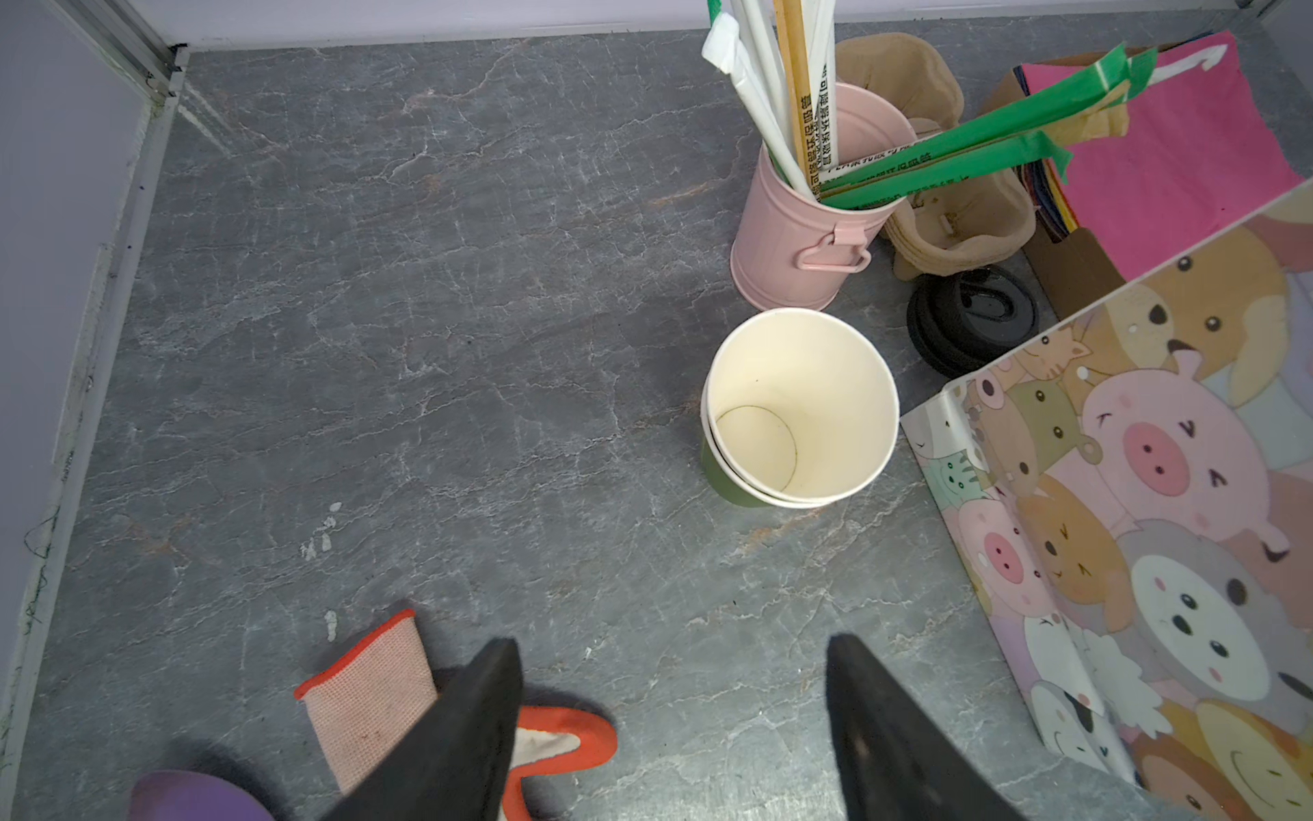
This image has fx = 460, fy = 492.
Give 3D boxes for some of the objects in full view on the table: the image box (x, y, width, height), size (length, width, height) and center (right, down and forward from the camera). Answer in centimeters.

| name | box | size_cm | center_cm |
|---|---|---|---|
| white paper cup | [704, 308, 195, 199] | [9.4, 6.3, 12.2] | [7.6, 0.7, 27.6] |

